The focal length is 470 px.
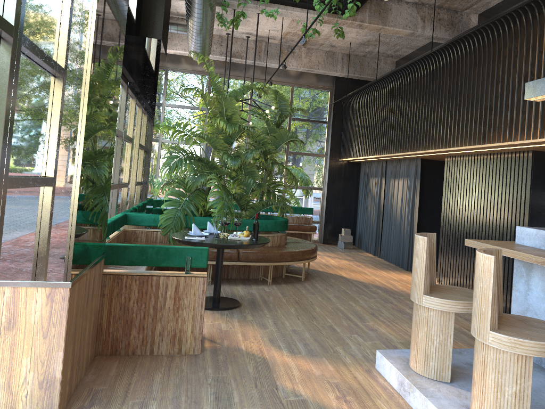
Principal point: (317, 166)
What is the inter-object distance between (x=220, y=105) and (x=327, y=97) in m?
4.74

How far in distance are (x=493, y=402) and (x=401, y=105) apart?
20.3 ft

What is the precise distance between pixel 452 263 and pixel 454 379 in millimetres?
3992

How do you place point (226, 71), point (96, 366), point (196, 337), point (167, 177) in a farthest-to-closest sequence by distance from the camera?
point (226, 71)
point (167, 177)
point (196, 337)
point (96, 366)

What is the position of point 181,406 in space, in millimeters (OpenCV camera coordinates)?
(-839, 1480, 2917)

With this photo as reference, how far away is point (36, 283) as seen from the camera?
2603mm

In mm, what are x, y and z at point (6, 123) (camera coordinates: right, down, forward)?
(-1680, -231, 2552)

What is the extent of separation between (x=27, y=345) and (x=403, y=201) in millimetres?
7040

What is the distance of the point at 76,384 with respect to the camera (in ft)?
9.94

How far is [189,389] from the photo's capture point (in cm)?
316

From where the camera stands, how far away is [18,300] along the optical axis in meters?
2.59

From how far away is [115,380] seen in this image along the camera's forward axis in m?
3.21

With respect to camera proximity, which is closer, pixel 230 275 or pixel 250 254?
pixel 250 254

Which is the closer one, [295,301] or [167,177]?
[295,301]

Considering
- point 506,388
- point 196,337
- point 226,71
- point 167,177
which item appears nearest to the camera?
point 506,388

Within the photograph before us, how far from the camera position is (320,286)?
6606 millimetres

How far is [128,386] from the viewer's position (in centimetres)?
313

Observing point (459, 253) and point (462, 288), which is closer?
point (462, 288)

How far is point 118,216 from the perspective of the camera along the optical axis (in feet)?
19.2

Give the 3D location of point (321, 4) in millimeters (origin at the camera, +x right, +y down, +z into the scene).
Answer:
(47, -2266, 6606)

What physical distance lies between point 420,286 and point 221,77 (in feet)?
28.5

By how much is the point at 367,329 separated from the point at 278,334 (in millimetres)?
950

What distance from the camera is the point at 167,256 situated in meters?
3.77
